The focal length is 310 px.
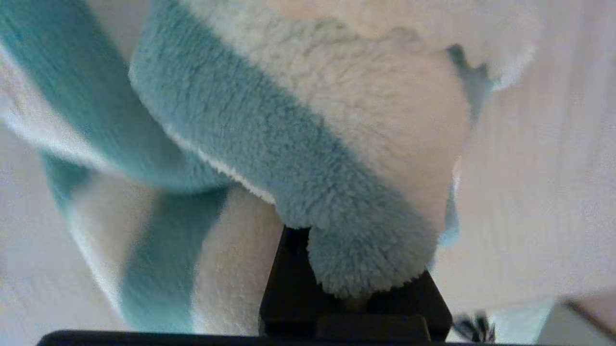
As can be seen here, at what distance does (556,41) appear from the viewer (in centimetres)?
15.4

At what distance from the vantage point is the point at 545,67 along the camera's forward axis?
0.157 m

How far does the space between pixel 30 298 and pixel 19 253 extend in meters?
0.026

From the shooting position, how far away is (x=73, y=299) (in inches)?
6.52

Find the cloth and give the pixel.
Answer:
(288, 144)

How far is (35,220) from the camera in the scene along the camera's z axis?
15.0cm

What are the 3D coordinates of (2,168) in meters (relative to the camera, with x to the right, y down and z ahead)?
(-0.139, -0.004, 0.141)

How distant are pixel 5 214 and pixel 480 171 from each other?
0.241m

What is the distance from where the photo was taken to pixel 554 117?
16.5 cm

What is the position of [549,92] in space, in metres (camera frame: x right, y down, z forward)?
(0.126, -0.044, 0.161)

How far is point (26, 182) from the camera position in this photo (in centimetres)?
14.4

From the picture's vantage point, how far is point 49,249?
0.508 ft

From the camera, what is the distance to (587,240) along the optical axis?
0.624ft

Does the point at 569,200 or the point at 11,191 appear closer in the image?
the point at 11,191

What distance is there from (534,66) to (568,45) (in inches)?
0.74

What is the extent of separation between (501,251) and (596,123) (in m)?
0.087
